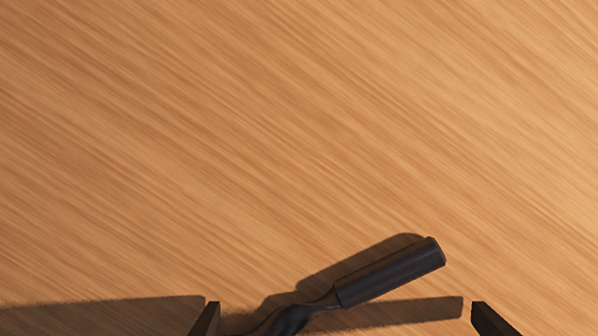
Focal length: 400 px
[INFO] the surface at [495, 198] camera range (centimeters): 13.3
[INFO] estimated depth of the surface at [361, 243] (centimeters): 13.6
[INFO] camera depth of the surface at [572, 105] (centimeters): 12.7
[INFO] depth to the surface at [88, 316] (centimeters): 14.3
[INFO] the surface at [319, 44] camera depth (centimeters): 12.4
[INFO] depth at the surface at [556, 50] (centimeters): 12.4
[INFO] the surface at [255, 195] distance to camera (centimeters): 13.3
